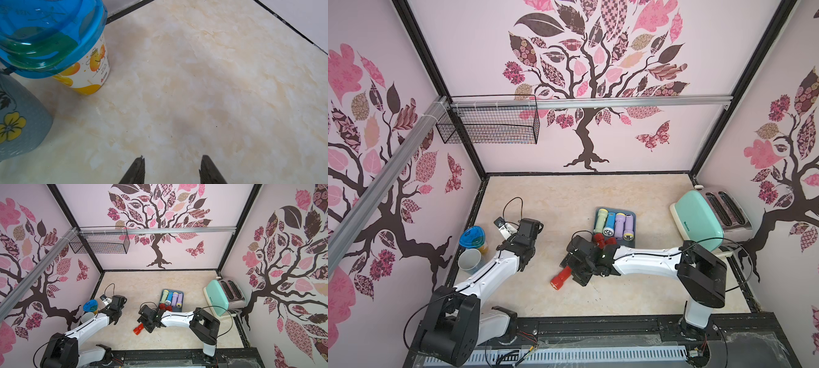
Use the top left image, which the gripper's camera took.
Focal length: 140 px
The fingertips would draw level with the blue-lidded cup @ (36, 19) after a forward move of 5.4 centimetres.
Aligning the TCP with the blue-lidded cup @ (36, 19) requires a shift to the left.
